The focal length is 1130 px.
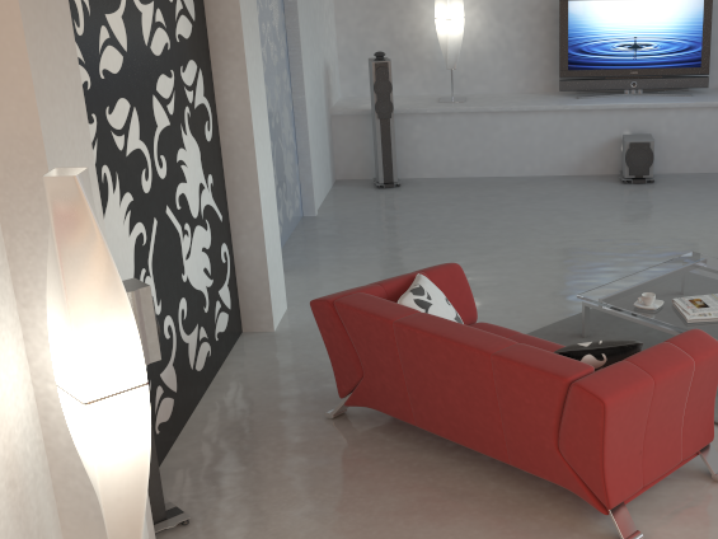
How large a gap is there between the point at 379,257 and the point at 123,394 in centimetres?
464

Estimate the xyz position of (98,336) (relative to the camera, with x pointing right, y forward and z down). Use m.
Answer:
(-0.83, 3.71, 0.22)

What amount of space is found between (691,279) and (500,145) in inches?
152

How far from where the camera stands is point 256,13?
6800 millimetres

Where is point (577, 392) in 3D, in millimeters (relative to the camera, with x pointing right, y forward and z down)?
(857, 4352, 480)

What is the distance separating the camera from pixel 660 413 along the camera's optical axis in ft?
15.2

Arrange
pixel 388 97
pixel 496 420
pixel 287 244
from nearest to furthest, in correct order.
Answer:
pixel 496 420, pixel 287 244, pixel 388 97

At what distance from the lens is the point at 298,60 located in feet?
29.7

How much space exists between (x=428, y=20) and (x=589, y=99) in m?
1.66

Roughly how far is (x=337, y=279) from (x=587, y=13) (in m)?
3.88

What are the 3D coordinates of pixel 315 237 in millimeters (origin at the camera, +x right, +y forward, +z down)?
(-330, 8888, -249)

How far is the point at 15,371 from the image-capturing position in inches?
160

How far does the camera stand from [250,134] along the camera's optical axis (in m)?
6.67

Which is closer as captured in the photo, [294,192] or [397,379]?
[397,379]

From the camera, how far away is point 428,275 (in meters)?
5.82

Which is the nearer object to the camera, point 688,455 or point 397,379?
point 688,455

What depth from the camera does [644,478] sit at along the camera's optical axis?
467 centimetres

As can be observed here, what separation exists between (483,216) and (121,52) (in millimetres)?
4503

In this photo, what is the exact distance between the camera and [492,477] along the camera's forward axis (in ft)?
16.9

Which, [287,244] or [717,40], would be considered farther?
[717,40]

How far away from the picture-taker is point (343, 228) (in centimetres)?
907

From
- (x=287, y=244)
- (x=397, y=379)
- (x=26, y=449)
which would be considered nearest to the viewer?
(x=26, y=449)

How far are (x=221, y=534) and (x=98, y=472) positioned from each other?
3.82ft
